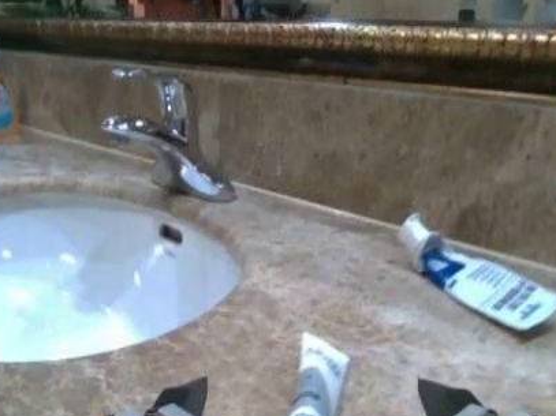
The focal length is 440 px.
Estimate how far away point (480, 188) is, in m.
0.487
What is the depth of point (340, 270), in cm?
43.5
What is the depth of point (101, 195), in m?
0.656
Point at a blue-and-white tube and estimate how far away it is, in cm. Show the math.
Pixel: (478, 284)
Edge pixels: (400, 238), (547, 320)
Size in the image = √((547 − 400)² + (320 − 238)²) = 168 px
Actual size ≈ 14.3 cm
Distance = focal length × actual size ÷ size in the image = 440 × 14.3 ÷ 168 = 37.5 cm
